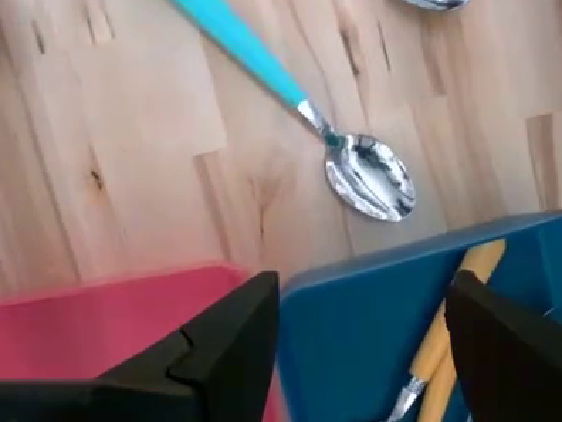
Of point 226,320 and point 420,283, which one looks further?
point 420,283

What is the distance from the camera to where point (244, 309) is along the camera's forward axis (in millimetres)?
82

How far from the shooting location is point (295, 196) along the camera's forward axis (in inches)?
10.33

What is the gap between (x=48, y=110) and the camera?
0.824ft

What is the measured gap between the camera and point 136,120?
25.5cm

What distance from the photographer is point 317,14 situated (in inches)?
10.20

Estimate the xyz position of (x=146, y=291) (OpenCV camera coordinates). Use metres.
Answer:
(-0.073, 0.044, 0.258)

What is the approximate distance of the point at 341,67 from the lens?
261mm

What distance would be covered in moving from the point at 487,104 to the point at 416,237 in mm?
91

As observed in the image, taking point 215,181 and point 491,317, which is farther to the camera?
point 215,181

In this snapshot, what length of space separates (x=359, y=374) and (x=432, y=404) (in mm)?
45

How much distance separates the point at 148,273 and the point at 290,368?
0.096m

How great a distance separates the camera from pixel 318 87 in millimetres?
261

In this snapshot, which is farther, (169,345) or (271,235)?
(271,235)

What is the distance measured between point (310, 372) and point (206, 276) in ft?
0.267

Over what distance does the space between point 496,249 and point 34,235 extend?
0.256 metres

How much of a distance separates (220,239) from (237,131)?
61 millimetres

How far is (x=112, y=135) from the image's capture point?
25.4 cm

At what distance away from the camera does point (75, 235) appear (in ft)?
0.836

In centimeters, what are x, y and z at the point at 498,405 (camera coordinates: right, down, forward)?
(3.8, 3.4, 7.6)

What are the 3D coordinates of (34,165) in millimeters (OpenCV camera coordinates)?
(-129, -24, 252)
